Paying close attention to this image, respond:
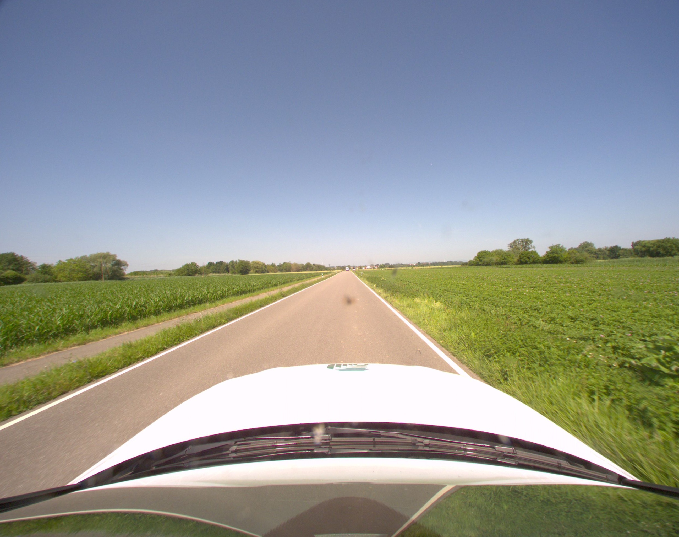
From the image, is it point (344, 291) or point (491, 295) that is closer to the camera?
point (491, 295)

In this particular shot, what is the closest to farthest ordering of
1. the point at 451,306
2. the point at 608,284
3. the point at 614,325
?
the point at 614,325
the point at 451,306
the point at 608,284

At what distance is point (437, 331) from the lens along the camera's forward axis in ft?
18.6

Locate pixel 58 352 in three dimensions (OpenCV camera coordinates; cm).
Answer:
(-772, 229, 687)

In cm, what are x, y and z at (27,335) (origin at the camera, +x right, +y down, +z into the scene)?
(-1003, 213, 803)

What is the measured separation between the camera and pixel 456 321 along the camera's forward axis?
5.84 metres

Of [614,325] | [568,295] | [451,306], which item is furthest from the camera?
[568,295]

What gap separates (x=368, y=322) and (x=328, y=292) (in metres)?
10.5

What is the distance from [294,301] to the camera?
13.1 m

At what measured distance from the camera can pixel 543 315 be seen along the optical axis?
282 inches

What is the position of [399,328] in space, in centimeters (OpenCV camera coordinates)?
(139, 154, 647)

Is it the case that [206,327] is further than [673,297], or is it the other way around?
[673,297]

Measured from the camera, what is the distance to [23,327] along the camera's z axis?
320 inches

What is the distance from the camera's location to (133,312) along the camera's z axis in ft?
36.4

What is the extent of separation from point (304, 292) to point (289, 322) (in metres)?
11.1

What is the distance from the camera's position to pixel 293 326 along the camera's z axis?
23.0ft

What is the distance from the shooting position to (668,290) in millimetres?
13295

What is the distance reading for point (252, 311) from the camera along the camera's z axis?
10.9 meters

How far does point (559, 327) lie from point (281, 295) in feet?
45.2

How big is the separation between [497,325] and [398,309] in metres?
4.18

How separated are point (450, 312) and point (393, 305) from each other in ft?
10.3

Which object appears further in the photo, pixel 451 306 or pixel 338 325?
pixel 451 306

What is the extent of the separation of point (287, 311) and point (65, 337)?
7.14 meters
